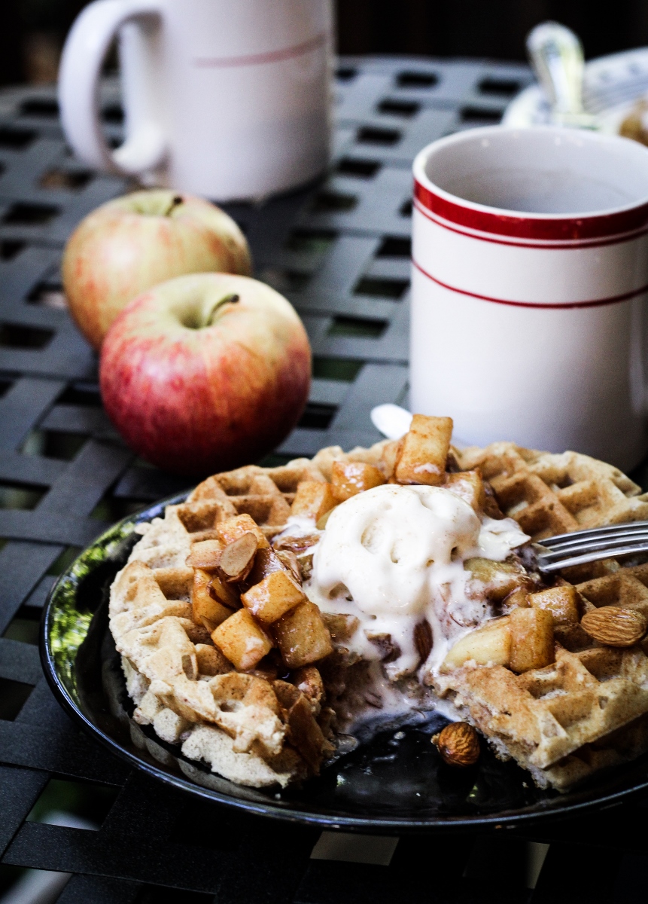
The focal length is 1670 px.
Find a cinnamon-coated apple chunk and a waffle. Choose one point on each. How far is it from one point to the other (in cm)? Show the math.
Cinnamon-coated apple chunk: at (424, 451), depth ≈ 52.9 cm
Waffle: at (188, 649), depth ≈ 48.6 cm
Gap across the image ≈ 9.2 cm
Depth gap = 52.9 − 48.6 = 4.3 cm
Distance = √(gap across the image² + depth gap²) = √(9.2² + 4.3²) = 10.2 cm
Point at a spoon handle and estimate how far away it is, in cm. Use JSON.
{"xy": [558, 66], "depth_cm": 78.1}
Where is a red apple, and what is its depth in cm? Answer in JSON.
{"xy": [206, 372], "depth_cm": 60.2}
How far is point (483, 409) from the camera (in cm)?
58.6
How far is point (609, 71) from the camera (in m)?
0.818
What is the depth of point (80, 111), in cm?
72.9
